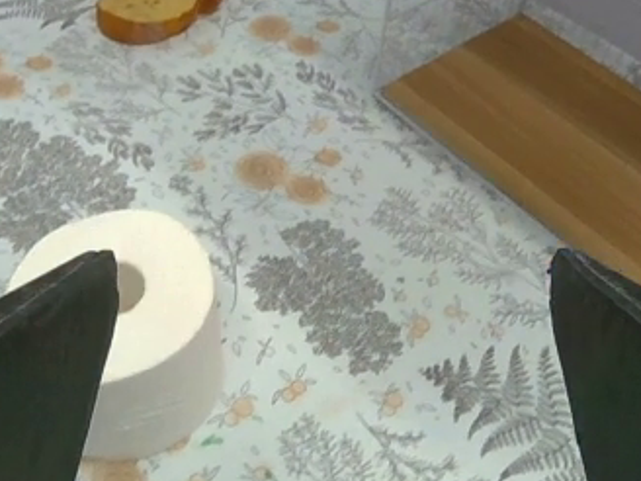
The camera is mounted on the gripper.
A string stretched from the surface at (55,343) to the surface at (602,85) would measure 64 centimeters.
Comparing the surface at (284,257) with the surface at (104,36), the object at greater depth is the surface at (104,36).
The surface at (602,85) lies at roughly 67 centimeters from the camera.
